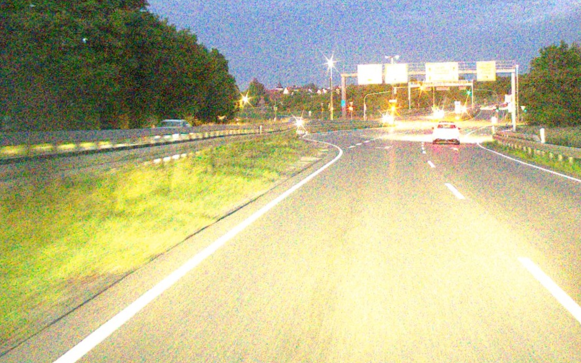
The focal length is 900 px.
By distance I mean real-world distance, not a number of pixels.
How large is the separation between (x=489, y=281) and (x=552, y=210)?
6.70 meters

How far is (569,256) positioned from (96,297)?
16.4 ft

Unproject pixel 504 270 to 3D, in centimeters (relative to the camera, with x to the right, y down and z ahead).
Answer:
(213, 85, 884)

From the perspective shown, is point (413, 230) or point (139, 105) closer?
point (413, 230)

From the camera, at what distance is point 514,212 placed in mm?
14196

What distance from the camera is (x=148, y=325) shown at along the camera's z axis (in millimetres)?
6873

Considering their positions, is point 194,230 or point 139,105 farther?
point 139,105

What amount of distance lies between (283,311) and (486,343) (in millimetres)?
1780

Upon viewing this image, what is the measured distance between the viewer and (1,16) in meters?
58.7

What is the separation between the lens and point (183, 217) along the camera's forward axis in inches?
533

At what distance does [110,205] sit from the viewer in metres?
14.1

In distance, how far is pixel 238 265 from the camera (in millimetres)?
9625

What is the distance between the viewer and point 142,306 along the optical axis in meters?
7.59

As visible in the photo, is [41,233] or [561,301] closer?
[561,301]

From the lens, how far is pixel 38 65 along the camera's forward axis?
179 feet

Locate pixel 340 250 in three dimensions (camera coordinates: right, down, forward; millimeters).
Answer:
(584, 758, 10366)

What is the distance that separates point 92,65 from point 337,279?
5205 centimetres

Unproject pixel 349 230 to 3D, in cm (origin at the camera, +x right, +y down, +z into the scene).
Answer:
(81, 63, 1222)

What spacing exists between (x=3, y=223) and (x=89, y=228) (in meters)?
1.12

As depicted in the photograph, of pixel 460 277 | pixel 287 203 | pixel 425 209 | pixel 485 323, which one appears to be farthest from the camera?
pixel 287 203

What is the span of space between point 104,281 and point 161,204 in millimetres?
5899

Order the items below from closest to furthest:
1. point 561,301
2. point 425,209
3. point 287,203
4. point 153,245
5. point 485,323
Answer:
1. point 485,323
2. point 561,301
3. point 153,245
4. point 425,209
5. point 287,203

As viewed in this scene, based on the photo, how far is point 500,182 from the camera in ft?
69.9
